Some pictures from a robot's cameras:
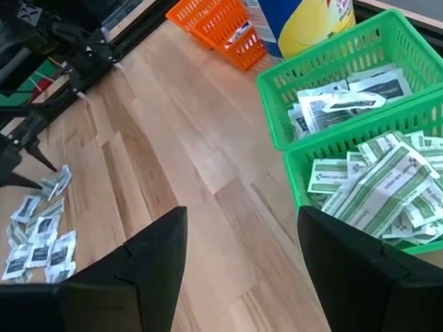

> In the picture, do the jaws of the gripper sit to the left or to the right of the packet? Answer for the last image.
Right.
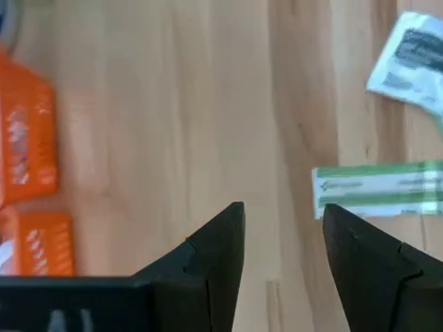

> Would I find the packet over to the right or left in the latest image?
Right.
